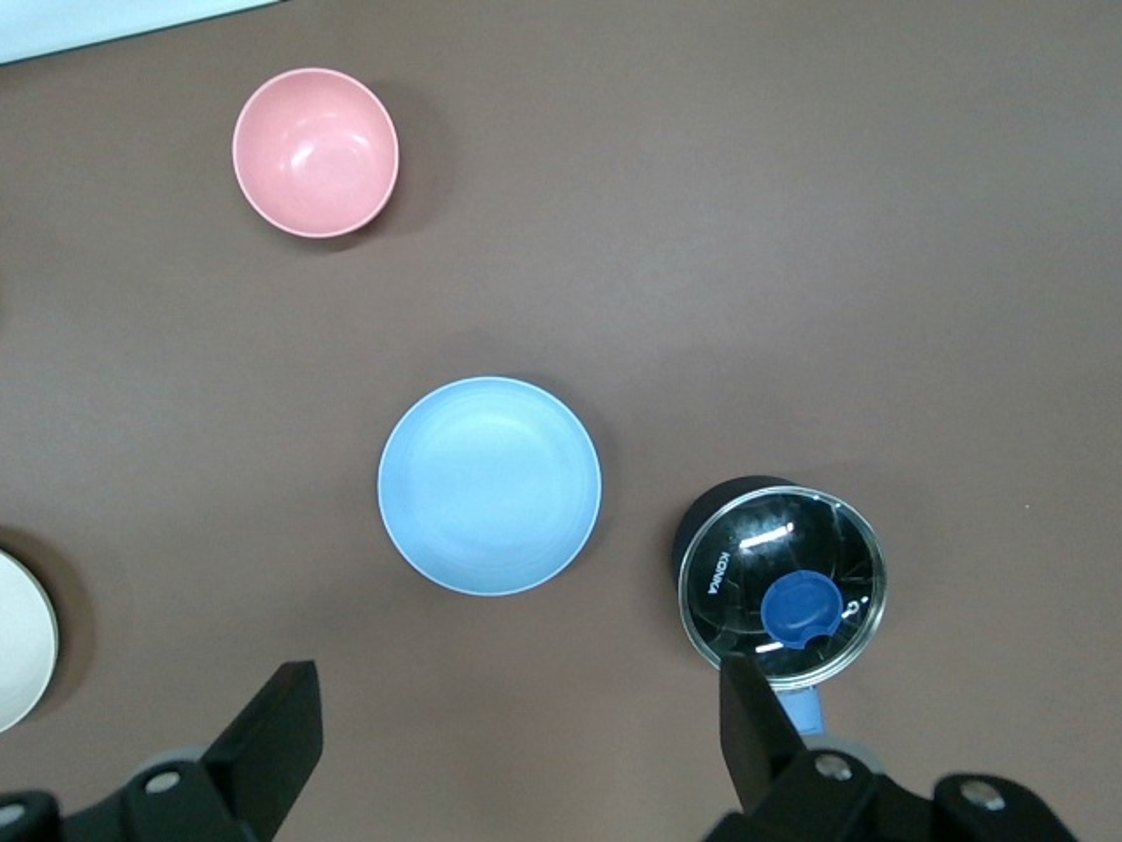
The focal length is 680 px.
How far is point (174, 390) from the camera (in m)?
0.629
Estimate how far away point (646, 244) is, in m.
0.611
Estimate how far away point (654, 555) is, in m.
0.642
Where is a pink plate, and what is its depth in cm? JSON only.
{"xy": [312, 132], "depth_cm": 58.8}
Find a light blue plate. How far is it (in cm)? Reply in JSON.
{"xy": [488, 472], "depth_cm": 63.0}
